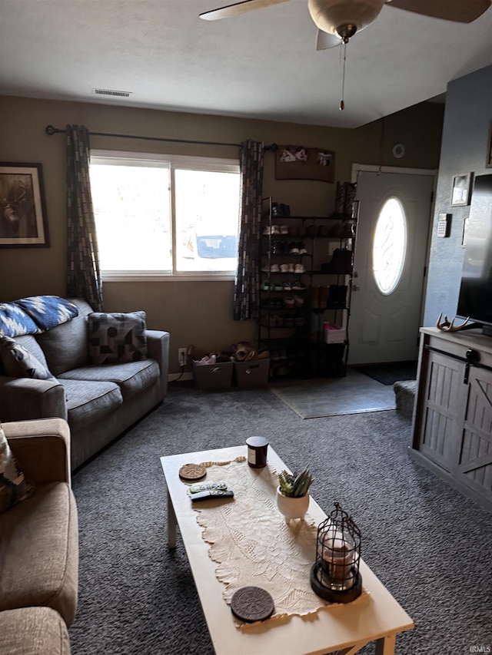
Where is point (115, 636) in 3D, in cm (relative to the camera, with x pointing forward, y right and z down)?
(151, -46, 108)

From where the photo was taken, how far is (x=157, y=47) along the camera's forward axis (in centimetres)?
255

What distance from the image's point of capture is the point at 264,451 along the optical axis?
1825mm

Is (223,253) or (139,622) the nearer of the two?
(139,622)

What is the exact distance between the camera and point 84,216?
3.63 m

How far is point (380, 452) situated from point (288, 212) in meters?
2.33

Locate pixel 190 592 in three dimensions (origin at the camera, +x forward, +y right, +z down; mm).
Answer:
(1698, -219, 1043)

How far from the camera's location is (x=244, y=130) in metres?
4.03

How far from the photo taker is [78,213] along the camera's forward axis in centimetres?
361

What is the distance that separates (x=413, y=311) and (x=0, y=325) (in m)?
4.05

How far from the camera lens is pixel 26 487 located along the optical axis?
158 cm

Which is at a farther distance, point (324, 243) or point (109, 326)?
point (324, 243)

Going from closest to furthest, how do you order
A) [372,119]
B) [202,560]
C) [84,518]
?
1. [202,560]
2. [84,518]
3. [372,119]

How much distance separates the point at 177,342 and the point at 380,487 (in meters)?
2.37

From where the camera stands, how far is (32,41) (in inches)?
98.0

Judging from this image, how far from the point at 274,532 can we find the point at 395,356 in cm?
381

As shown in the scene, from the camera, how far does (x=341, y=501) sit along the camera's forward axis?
2270 millimetres

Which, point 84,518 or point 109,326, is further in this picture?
point 109,326

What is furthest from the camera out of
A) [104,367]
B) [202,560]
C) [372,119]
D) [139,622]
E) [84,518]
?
[372,119]

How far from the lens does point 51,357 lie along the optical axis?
3.02 m

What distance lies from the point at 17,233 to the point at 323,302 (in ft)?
9.06

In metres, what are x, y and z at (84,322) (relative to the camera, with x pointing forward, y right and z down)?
(3.38, -1.27, -0.04)

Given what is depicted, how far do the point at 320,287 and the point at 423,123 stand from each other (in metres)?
2.09
